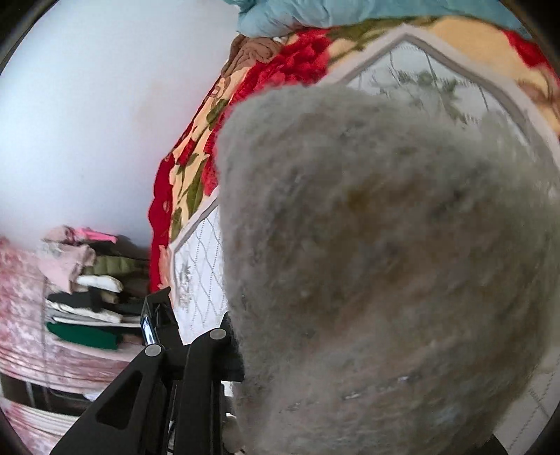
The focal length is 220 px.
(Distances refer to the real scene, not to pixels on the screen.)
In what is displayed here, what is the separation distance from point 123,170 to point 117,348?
3.958ft

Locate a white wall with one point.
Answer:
(87, 122)

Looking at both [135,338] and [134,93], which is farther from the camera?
[135,338]

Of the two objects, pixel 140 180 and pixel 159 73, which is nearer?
pixel 159 73

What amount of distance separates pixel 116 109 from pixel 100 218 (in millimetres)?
897

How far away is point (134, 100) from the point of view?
2.205ft

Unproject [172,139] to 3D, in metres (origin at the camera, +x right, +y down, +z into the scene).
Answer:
(-0.553, -0.505, 0.937)

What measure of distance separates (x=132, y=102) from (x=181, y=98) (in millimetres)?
248

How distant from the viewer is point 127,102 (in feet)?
2.176

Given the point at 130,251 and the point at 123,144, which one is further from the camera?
the point at 130,251

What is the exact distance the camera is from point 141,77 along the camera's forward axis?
23.36 inches

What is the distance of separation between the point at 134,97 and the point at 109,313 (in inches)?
52.32

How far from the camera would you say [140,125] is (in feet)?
2.619

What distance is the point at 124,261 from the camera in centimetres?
125.3

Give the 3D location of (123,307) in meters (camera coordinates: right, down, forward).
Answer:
(-1.099, 0.498, 1.174)

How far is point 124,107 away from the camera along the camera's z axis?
2.225 feet

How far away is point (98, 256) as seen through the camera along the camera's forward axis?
3.800 ft

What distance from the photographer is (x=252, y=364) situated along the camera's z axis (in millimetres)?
68
